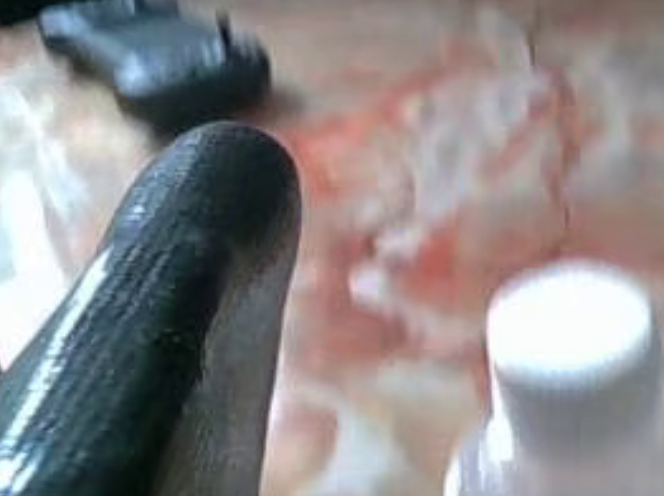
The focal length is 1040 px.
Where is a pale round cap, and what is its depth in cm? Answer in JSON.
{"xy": [574, 355], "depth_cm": 16.7}
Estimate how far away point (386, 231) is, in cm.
46.7
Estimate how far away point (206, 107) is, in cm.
59.7
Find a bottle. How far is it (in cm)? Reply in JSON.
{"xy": [586, 494], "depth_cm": 17.0}
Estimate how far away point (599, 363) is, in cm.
16.6
